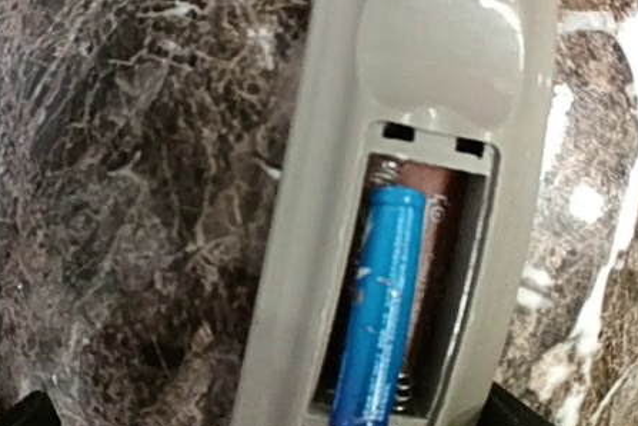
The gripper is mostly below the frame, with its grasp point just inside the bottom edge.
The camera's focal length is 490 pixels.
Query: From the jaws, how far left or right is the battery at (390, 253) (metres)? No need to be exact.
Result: 0.02 m to the right, more or less.
